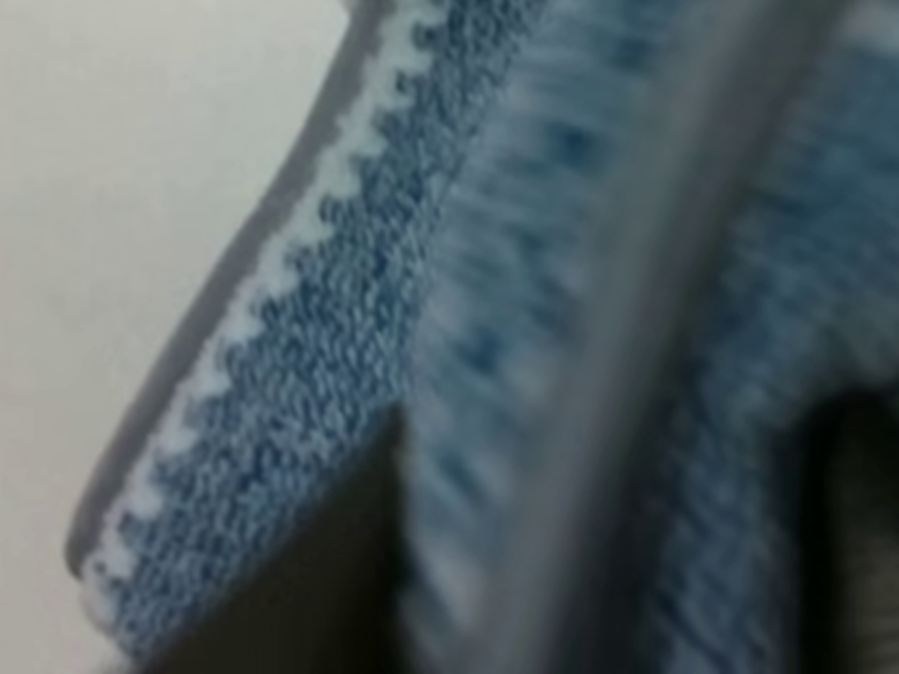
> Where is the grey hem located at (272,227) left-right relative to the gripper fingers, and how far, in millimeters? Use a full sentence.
For the fingers to line up with the grey hem located at (272,227), the hand should shift 48 mm to the left.
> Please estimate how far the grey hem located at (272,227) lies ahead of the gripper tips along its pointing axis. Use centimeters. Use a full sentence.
The approach-axis offset between the TCP and the grey hem located at (272,227) is 6.9 cm.
